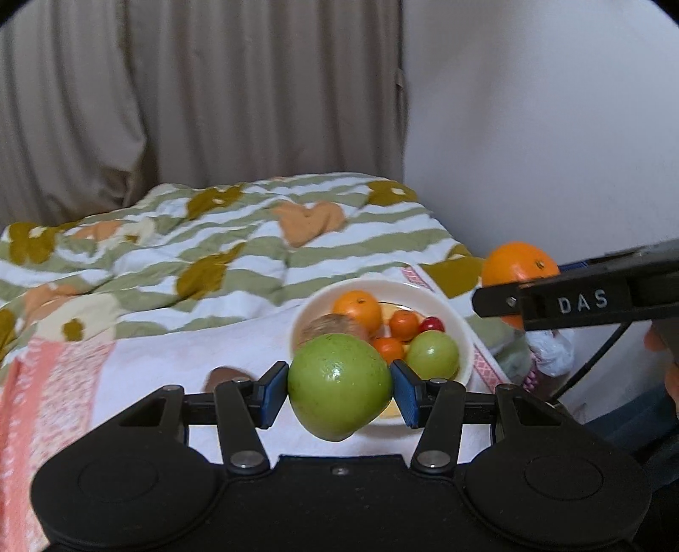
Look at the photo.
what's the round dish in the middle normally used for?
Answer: it's normally used for holding or serving food.
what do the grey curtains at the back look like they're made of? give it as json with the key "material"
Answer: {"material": "fabric"}
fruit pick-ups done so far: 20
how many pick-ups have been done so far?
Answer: 20 pick-ups have been done so far.
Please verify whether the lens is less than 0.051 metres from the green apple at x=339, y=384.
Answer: no
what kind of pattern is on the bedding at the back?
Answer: it has wavy green and white stripes with mustard and orange shapes over them.
